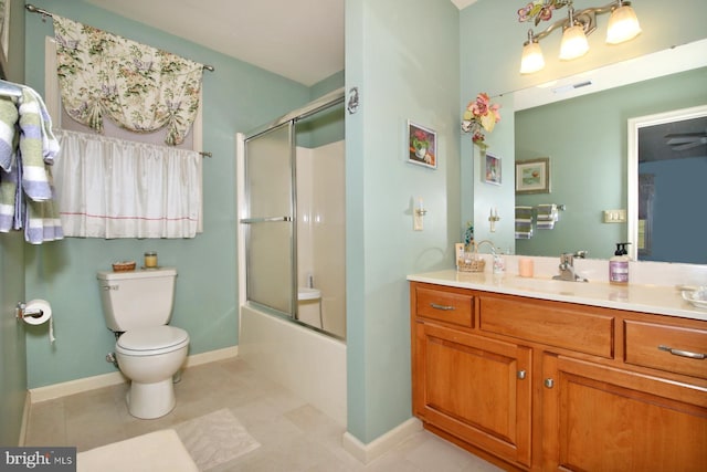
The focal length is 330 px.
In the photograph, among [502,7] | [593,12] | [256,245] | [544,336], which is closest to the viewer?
[544,336]

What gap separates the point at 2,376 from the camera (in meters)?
1.19

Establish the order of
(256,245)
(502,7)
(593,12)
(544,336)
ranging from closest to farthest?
(544,336) < (593,12) < (502,7) < (256,245)

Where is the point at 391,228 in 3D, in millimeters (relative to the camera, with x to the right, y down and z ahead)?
(200, -41, 1730)

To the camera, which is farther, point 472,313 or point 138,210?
point 138,210

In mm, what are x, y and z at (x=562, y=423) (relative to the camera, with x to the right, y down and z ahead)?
(821, 736, 1295)

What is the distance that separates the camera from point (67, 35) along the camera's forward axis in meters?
2.05

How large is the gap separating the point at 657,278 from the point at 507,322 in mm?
754

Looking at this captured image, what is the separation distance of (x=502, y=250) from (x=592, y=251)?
466mm

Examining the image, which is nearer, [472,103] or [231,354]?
[472,103]

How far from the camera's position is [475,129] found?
2102 millimetres

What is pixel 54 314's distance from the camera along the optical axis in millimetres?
2129

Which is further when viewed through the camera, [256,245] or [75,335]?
[256,245]

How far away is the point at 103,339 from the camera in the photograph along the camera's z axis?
2.31 metres

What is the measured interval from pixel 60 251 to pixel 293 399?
1800mm

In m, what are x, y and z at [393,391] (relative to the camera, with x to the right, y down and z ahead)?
(0.21, 0.82, 1.74)

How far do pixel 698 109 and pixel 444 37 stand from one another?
1.35 m

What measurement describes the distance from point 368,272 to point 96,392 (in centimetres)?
210

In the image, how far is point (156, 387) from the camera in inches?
77.4

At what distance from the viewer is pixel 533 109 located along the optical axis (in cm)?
191

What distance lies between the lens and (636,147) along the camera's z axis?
5.15 feet

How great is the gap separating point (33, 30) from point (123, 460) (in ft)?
8.62

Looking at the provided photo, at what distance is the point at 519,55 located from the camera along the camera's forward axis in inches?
77.9
